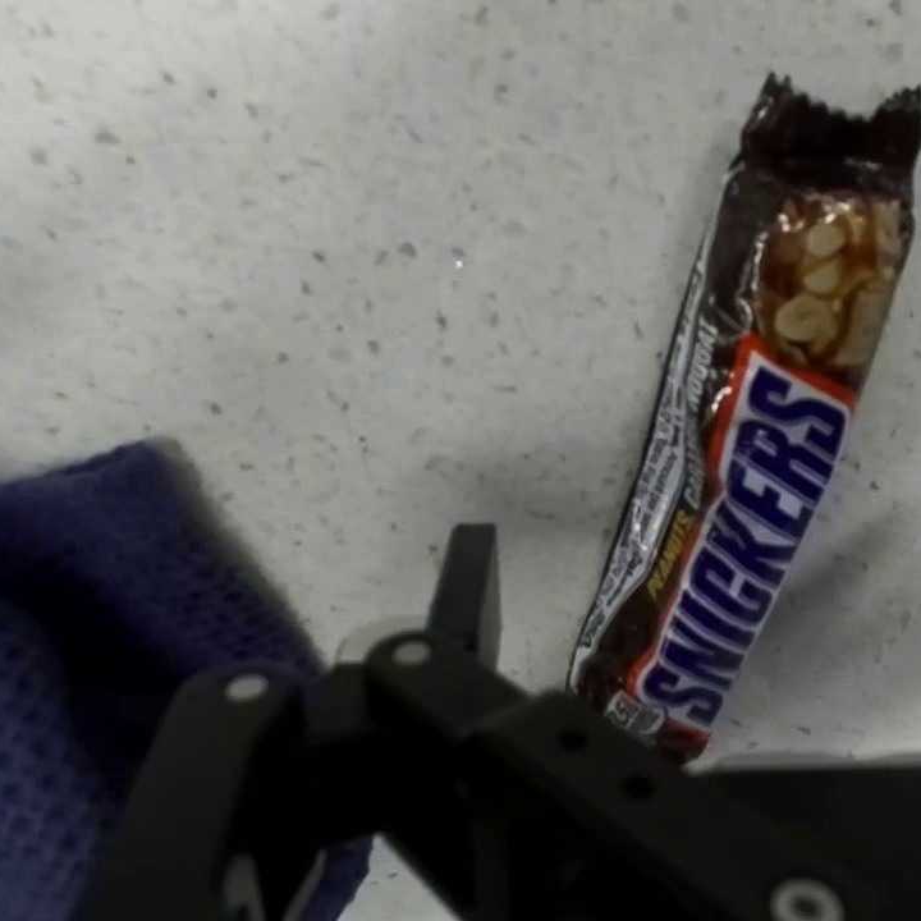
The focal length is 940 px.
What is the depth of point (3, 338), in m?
0.17
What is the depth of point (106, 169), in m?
0.16
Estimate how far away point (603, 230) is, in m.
0.16
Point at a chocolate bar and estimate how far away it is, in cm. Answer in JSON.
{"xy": [801, 257], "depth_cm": 13.7}
